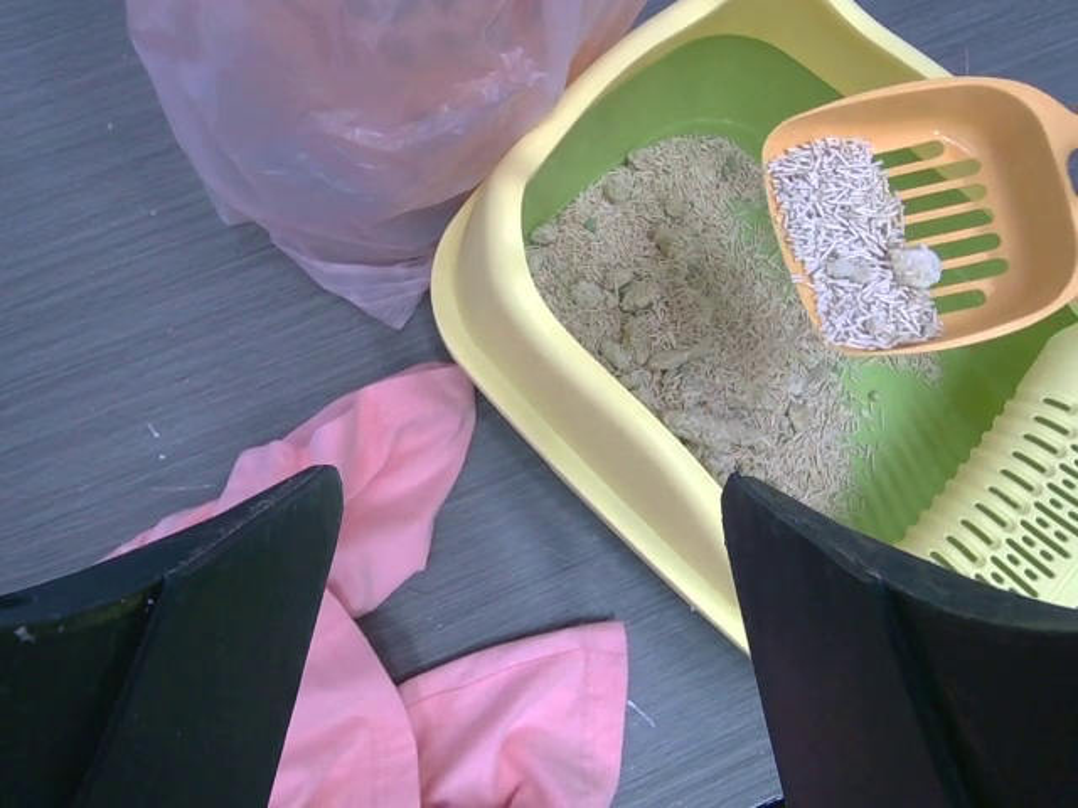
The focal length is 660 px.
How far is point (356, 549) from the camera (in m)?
0.366
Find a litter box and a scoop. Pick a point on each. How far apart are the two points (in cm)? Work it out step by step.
Litter box: pixel (725, 68), depth ≈ 39.8 cm
Scoop: pixel (974, 152), depth ≈ 26.4 cm
Difference across the image ≈ 12.1 cm
Depth difference = 39.8 − 26.4 = 13.4 cm
Straight-line distance = √(difference across the image² + depth difference²) = √(12.1² + 13.4²) = 18.1 cm
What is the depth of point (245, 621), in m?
0.100
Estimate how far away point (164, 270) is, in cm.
42.0
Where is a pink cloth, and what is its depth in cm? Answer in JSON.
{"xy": [514, 724], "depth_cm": 36.3}
